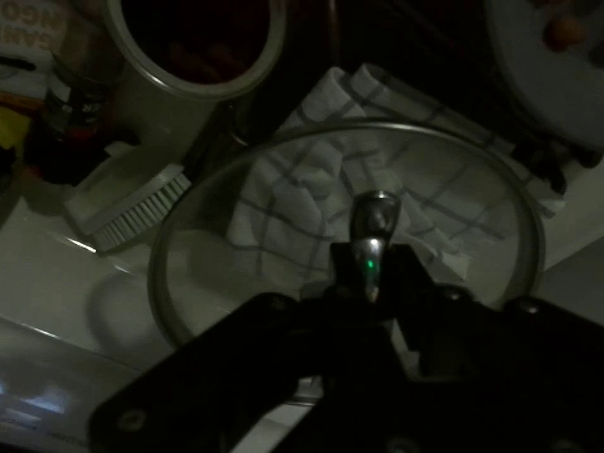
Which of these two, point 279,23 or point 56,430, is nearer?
point 279,23

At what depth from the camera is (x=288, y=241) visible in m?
0.32

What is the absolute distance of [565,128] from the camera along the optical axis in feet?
0.73

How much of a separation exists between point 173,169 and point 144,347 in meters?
0.15

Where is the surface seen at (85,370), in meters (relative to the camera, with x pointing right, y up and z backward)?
(-0.150, -0.100, -0.316)

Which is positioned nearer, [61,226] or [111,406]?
[111,406]

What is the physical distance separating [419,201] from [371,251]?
0.482 ft

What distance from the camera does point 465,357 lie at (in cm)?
9.8

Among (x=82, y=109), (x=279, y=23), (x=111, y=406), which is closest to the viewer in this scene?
(x=111, y=406)

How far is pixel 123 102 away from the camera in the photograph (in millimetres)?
303

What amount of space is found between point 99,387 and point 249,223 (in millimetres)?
153

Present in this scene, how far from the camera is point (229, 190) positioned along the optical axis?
31.6 centimetres

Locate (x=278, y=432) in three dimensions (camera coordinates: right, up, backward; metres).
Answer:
(-0.019, -0.168, -0.375)

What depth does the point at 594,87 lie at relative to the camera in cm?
24.0

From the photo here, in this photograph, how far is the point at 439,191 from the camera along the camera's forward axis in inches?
11.54

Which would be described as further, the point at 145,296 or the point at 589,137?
the point at 145,296

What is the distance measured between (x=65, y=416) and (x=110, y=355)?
61 millimetres

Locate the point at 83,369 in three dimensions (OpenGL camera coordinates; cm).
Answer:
(-15.2, -9.9, -31.5)

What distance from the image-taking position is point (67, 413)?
289mm

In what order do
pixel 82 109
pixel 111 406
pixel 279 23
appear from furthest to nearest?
pixel 82 109 → pixel 279 23 → pixel 111 406

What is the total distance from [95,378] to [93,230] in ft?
0.36

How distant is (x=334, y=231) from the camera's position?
306 millimetres

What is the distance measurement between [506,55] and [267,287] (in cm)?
24.6
